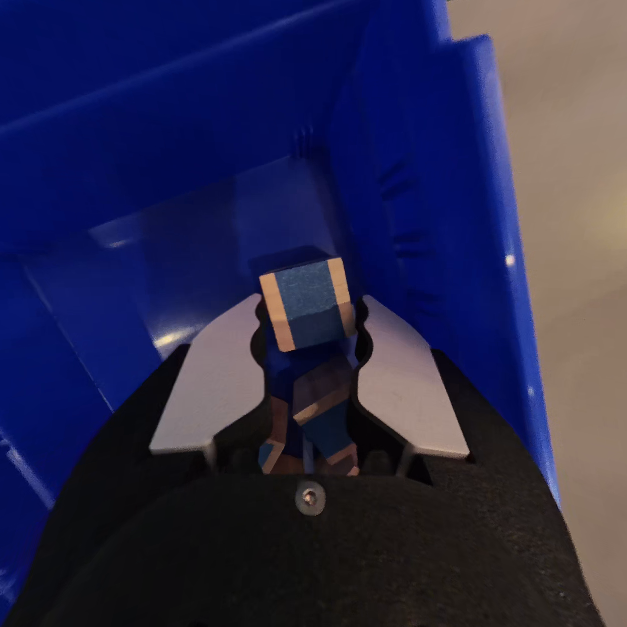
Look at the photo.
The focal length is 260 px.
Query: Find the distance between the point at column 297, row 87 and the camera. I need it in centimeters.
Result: The point at column 297, row 87 sits about 9 centimeters away.
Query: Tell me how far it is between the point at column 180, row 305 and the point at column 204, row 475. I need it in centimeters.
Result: Close to 12 centimeters.
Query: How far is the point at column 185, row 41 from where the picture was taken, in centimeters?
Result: 6 centimeters from the camera.
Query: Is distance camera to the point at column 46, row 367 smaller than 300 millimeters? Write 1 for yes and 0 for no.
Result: 1
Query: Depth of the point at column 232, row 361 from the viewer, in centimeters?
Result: The point at column 232, row 361 sits about 9 centimeters away.
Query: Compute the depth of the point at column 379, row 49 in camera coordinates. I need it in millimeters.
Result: That's 74 millimeters.
